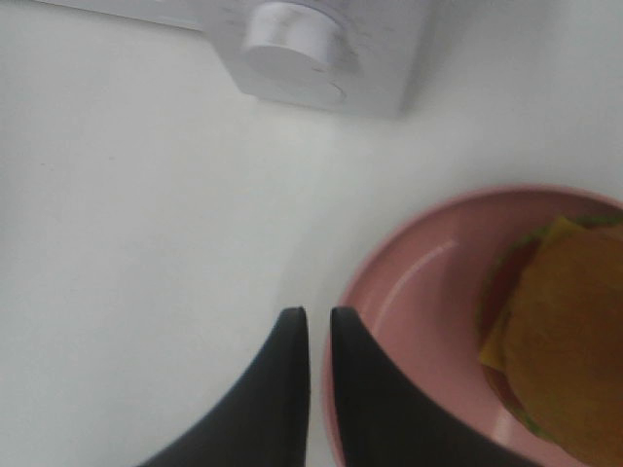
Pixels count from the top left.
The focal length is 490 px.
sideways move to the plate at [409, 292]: 2 in to the right
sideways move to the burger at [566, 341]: 4 in to the right
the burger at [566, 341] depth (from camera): 8 in
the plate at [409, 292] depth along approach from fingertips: 6 in
